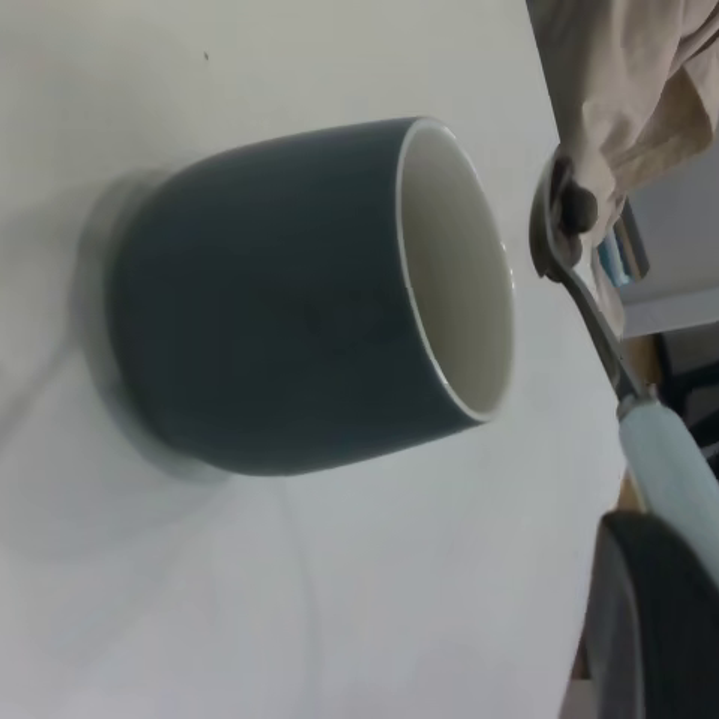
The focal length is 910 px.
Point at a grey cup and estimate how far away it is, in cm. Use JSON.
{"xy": [288, 300], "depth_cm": 21.1}
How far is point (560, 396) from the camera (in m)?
0.624
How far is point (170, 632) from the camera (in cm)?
25.9
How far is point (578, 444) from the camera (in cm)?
64.5
